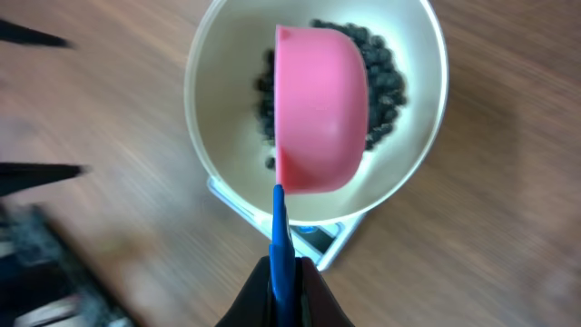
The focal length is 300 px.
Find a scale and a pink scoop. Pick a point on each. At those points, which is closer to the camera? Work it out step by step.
Scale: pixel (320, 241), depth: about 27.4 cm
Pink scoop: pixel (320, 64), depth: about 11.7 cm
Comparison: 11.7 < 27.4
Answer: pink scoop
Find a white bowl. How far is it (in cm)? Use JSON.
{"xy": [234, 35], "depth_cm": 22.1}
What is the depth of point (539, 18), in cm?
20.7
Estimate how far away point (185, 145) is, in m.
0.357
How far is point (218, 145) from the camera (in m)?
0.228
